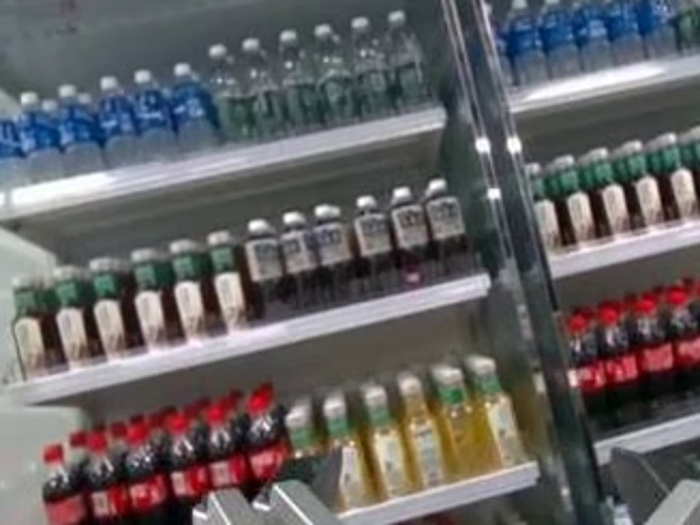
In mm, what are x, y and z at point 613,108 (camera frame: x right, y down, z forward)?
(564, -329, 1468)

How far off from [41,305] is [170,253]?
24.5cm

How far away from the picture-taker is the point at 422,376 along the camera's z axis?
4.467 ft

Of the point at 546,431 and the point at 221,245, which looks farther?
the point at 221,245

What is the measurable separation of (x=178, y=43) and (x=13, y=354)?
718 millimetres

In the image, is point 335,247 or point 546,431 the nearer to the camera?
point 546,431

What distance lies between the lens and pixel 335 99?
4.563 ft

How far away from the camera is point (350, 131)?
1355 millimetres

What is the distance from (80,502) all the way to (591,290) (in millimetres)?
1102

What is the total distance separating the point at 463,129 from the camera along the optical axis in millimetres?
1261

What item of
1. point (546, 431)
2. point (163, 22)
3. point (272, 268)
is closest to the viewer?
point (546, 431)

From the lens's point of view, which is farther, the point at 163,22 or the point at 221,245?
the point at 163,22

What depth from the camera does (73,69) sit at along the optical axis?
159.9 cm

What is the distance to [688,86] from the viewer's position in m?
1.44

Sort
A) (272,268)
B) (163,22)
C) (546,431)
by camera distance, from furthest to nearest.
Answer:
(163,22) > (272,268) > (546,431)

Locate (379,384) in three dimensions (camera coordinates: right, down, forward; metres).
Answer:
(0.062, 0.237, 1.364)

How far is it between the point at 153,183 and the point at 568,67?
0.84 meters

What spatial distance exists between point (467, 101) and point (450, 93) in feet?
0.27

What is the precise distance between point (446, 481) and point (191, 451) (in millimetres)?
456

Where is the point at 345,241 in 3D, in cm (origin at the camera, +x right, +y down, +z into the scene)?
(-0.3, -3.8, 133.1)

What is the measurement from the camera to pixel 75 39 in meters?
1.51

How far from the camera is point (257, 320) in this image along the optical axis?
4.367 feet

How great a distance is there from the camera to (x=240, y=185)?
145.6cm
